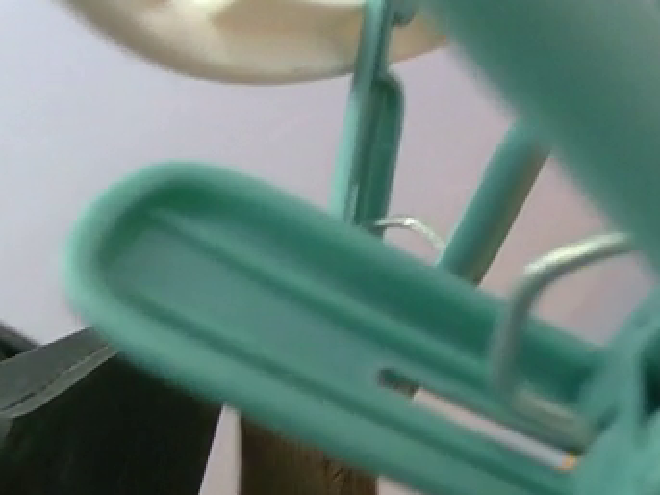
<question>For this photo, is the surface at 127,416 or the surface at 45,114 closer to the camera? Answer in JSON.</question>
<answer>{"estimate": "surface at 127,416"}</answer>
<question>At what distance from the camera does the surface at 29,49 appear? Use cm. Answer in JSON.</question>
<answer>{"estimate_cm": 56.3}</answer>
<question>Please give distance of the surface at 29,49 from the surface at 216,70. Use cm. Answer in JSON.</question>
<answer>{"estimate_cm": 43.7}</answer>
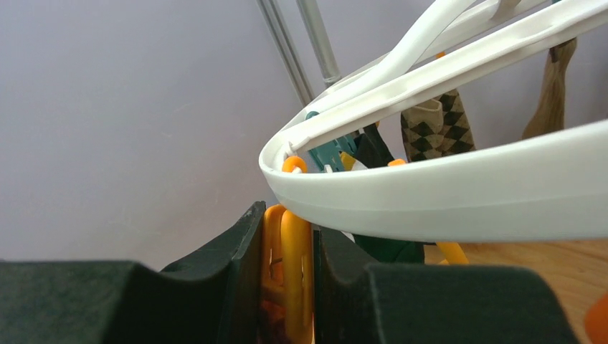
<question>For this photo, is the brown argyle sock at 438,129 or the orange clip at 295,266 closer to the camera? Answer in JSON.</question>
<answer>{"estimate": "orange clip"}</answer>
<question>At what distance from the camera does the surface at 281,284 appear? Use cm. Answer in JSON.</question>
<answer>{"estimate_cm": 12.3}</answer>
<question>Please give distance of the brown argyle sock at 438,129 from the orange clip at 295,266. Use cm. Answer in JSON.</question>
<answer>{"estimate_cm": 32.2}</answer>
